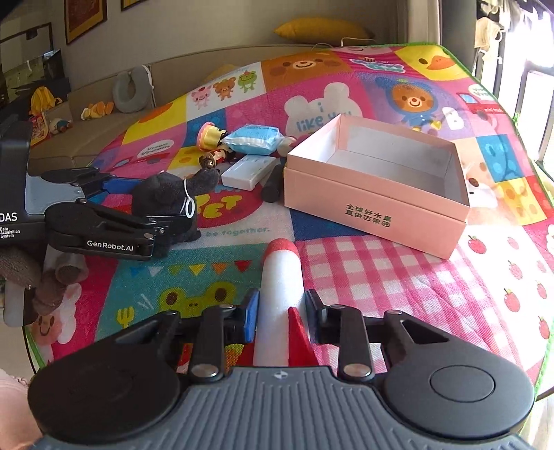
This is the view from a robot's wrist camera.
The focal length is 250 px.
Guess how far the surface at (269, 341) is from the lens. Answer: 104 millimetres
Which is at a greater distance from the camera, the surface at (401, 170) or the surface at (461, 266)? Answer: The surface at (401, 170)
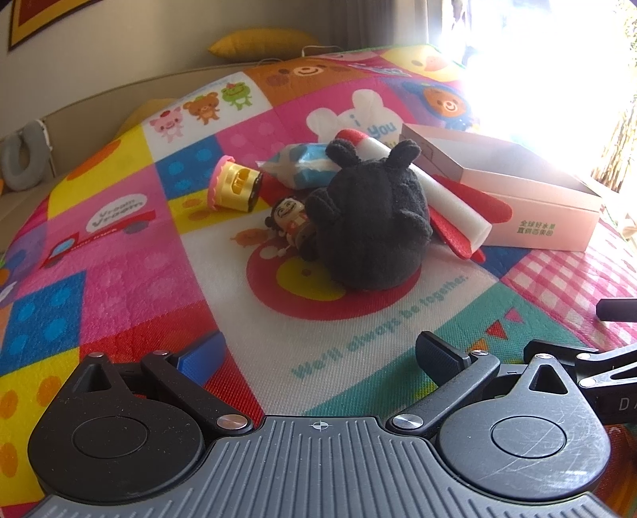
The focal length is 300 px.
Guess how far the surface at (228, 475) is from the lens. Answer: 44 millimetres
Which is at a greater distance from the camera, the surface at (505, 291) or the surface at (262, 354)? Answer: The surface at (505, 291)
